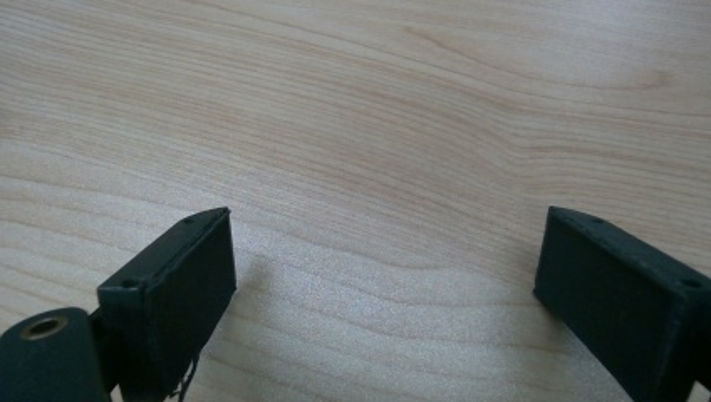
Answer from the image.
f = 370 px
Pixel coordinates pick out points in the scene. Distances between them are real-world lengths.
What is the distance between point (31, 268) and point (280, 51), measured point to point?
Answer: Approximately 11.1 cm.
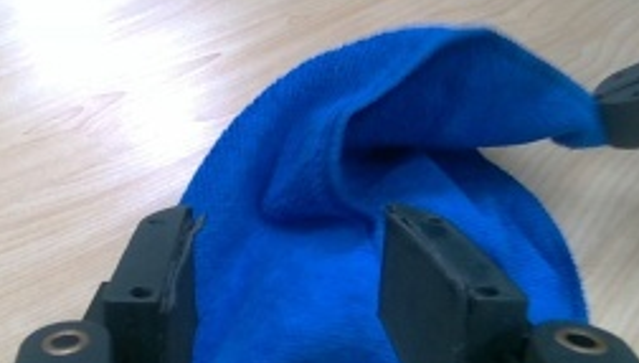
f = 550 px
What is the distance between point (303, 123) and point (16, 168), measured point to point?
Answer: Approximately 15.1 cm.
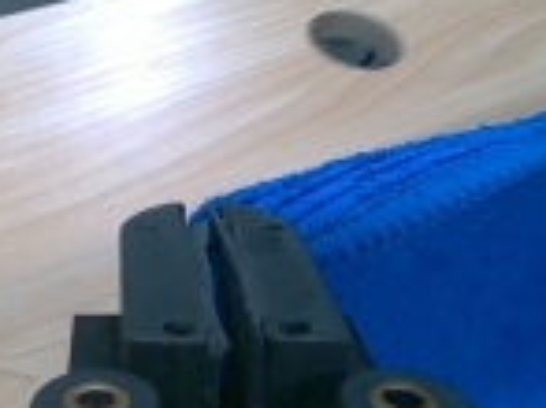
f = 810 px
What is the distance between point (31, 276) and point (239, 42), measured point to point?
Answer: Approximately 17.9 cm.
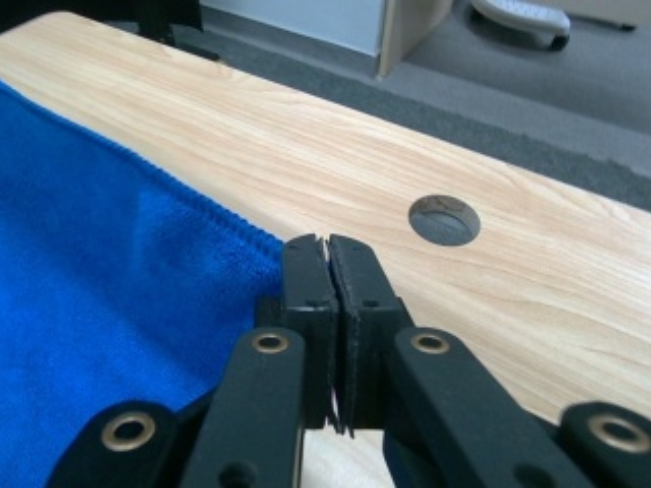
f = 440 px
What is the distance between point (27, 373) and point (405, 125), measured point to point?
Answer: Approximately 128.2 cm.
